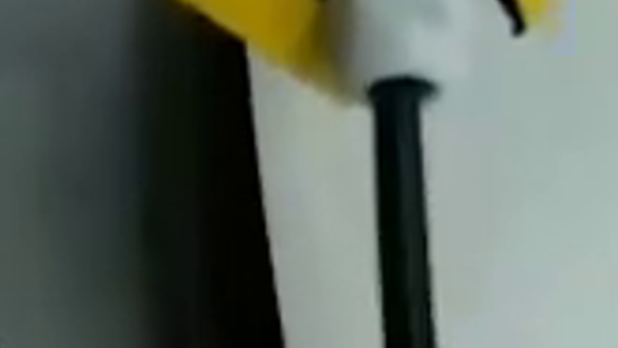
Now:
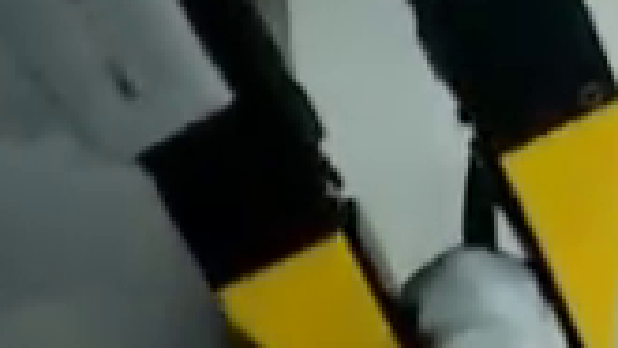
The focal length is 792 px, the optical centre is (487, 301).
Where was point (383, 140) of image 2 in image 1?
out of view
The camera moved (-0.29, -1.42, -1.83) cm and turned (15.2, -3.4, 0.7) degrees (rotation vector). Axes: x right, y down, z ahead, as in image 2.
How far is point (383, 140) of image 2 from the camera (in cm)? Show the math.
In image 1: out of view, so can't triangulate
Depth by eye ≈ 29.6 cm
